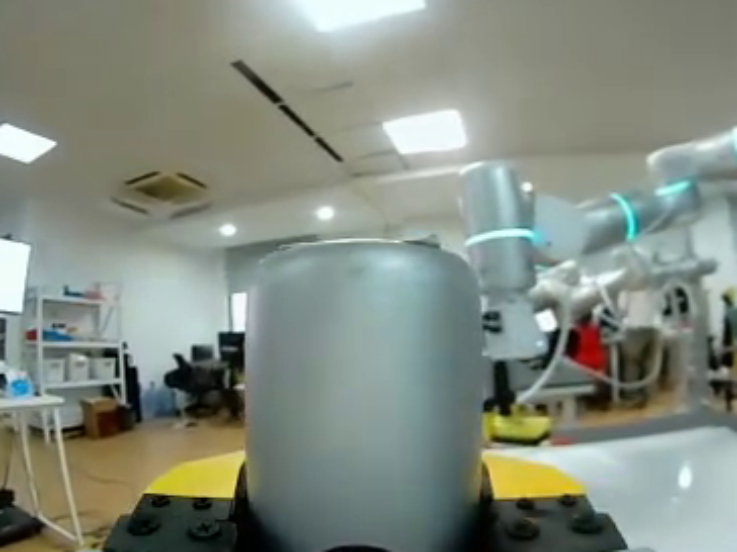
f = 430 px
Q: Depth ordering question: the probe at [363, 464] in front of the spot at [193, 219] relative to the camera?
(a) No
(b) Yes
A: b
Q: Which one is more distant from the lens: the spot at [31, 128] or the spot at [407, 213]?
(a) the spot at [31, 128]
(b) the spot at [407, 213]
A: b
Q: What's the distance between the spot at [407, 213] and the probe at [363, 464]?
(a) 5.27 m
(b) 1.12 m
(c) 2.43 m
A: a
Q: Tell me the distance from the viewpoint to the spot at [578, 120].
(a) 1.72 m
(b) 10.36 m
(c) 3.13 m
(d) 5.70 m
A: c
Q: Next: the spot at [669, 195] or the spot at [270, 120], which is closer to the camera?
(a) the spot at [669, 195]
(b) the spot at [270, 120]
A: a
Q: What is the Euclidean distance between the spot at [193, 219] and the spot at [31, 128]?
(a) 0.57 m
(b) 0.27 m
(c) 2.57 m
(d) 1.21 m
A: c
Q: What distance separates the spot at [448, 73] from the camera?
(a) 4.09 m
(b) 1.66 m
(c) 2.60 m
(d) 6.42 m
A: c
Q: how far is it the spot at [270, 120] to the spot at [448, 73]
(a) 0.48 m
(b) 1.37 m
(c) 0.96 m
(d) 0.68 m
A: b
